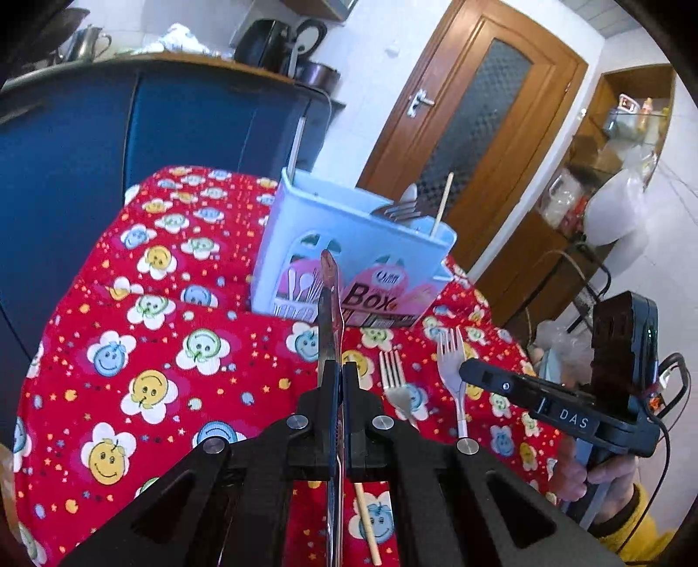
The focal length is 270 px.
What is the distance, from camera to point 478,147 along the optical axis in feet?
3.794

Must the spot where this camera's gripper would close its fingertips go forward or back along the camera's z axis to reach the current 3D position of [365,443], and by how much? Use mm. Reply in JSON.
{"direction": "back", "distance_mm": 57}

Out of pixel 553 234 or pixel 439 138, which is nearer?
pixel 553 234

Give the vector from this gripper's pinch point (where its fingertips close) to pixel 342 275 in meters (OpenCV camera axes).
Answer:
(0.000, -0.053, 0.082)

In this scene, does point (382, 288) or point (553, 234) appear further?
point (553, 234)

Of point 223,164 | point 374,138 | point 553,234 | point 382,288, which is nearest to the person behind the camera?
point 382,288

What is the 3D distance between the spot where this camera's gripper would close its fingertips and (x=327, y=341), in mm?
16

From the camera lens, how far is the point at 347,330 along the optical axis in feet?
0.825

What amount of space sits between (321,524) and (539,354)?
0.628 metres

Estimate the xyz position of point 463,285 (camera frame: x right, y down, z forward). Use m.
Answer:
(0.210, -0.023, 0.437)

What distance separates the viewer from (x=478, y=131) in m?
1.105

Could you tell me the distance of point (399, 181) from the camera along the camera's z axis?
138.0cm

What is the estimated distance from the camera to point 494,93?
3.118 feet

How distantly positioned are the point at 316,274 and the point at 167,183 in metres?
0.298

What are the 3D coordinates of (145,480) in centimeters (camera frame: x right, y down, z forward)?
(-11.1, 10.2, 9.3)

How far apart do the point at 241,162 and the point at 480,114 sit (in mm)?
1223

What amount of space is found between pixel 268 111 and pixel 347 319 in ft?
2.873

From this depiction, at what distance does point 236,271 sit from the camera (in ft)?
0.836

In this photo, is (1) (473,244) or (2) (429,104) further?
(1) (473,244)

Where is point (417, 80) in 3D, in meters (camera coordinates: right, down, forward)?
(0.392, -1.150, 1.032)

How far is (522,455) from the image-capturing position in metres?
0.202

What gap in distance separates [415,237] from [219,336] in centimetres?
17.0

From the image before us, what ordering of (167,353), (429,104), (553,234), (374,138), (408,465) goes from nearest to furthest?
(408,465) → (167,353) → (553,234) → (429,104) → (374,138)

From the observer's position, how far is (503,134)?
1068mm

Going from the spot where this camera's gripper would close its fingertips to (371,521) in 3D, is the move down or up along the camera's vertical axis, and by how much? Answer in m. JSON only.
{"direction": "down", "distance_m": 0.108}

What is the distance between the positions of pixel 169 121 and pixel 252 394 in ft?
2.066

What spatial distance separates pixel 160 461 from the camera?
0.107 metres
